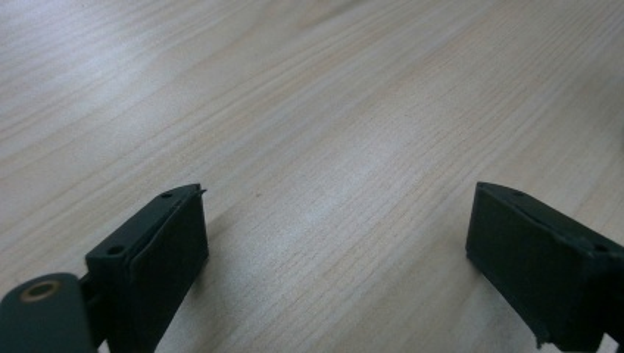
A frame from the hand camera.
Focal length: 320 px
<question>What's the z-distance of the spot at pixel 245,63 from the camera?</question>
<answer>14.4 centimetres.</answer>
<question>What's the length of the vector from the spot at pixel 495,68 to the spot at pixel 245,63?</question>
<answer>11.4 centimetres.</answer>
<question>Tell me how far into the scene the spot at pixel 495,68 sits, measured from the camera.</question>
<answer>14.4 centimetres.</answer>
